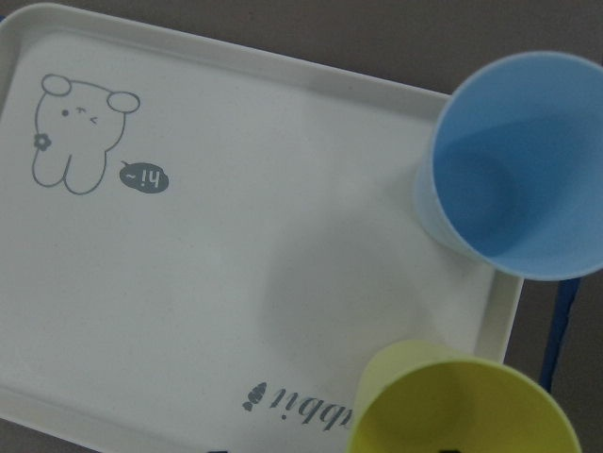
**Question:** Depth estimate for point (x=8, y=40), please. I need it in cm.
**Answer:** Roughly 25.5 cm.

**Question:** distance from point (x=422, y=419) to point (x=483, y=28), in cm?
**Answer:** 20.8 cm

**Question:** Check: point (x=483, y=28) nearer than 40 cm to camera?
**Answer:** yes

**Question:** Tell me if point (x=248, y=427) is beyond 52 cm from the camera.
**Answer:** no

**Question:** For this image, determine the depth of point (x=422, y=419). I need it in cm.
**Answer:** 22.1 cm.

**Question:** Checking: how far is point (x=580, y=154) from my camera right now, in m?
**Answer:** 0.177 m, roughly.

